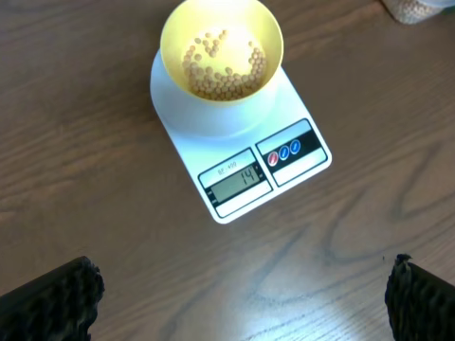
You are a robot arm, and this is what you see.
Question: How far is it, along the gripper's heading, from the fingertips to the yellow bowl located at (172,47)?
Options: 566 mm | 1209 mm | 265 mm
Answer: 265 mm

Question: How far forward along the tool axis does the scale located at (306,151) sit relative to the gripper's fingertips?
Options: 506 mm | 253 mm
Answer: 253 mm

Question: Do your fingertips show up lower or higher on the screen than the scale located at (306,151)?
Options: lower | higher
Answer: lower

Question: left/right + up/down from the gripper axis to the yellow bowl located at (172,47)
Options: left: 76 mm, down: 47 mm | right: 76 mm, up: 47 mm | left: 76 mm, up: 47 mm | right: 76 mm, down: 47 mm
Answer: left: 76 mm, up: 47 mm

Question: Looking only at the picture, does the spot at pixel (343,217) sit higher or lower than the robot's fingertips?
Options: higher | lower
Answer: higher

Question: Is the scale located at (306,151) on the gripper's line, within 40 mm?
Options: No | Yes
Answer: No

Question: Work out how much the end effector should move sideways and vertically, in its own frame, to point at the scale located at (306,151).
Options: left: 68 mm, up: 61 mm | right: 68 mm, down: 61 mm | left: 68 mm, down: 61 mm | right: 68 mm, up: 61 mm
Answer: right: 68 mm, down: 61 mm

